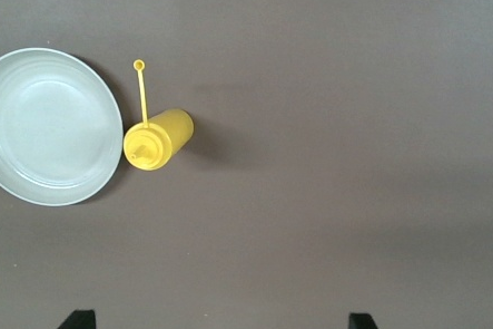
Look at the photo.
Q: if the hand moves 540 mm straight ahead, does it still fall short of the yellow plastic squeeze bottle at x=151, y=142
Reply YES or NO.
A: NO.
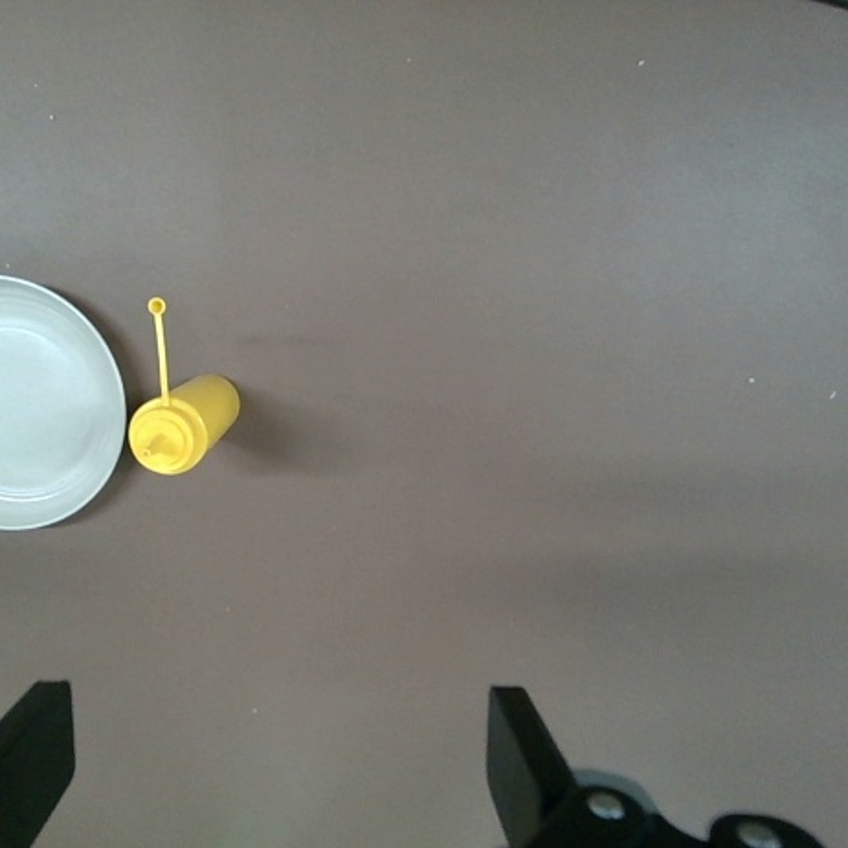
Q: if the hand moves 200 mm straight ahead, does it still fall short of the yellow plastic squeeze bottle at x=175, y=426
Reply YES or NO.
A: YES.
